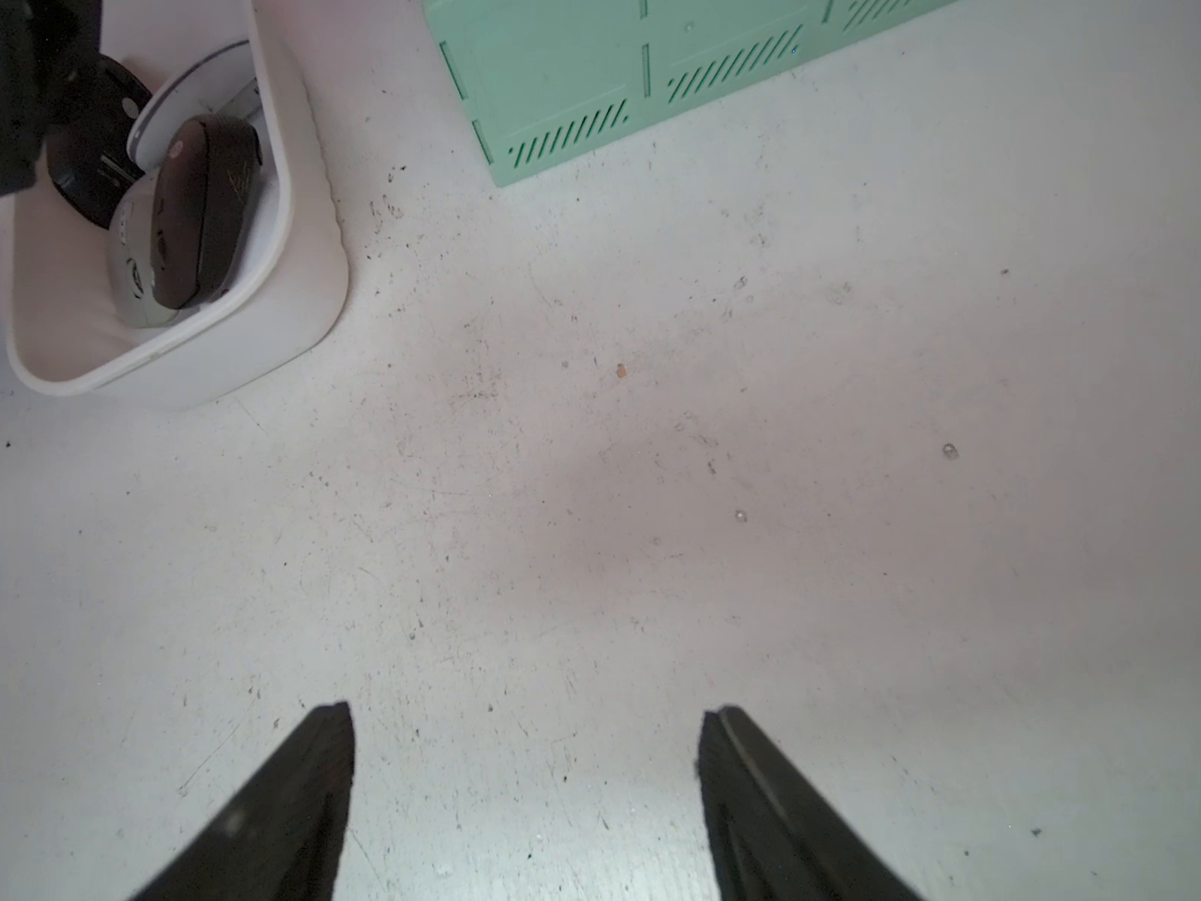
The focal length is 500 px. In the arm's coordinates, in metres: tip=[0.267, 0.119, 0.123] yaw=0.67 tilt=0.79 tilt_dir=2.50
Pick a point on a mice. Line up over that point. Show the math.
Mice: pixel (199, 209)
Going straight down, the gripper lands at: (611, 671)
Offset right in the picture: about -0.186 m
Offset up in the picture: about 0.194 m
Picture right, in the arm's axes = (cos(yaw), sin(yaw)) = (cos(0.67), sin(0.67)) = (0.784, 0.621)
Picture up, in the arm's axes = (-sin(yaw), cos(yaw)) = (-0.621, 0.784)
Move = offset right * picture right + offset up * picture up = -0.186 * (0.784, 0.621) + 0.194 * (-0.621, 0.784) = (-0.266, 0.037) m
Target = tip + move = (0.267, 0.119) + (-0.266, 0.037) = (0.001, 0.156) m
Length of the move = sqrt((-0.266)^2 + 0.037^2) = 0.269 m
Lined up to begin with (within 0.02 m)? 0.269 >= 0.02, so no
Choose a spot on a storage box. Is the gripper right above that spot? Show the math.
Storage box: pixel (299, 311)
Going straight down, the gripper lands at: (611, 671)
Offset right in the picture: about -0.146 m
Offset up in the picture: about 0.154 m
Picture right, in the arm's axes = (cos(yaw), sin(yaw)) = (cos(0.67), sin(0.67)) = (0.784, 0.621)
Picture up, in the arm's axes = (-sin(yaw), cos(yaw)) = (-0.621, 0.784)
Move = offset right * picture right + offset up * picture up = -0.146 * (0.784, 0.621) + 0.154 * (-0.621, 0.784) = (-0.210, 0.030) m
Target = tip + move = (0.267, 0.119) + (-0.210, 0.030) = (0.057, 0.149) m
Length of the move = sqrt((-0.210)^2 + 0.030^2) = 0.212 m
Lined up (within 0.02 m)? 0.212 >= 0.02, so no
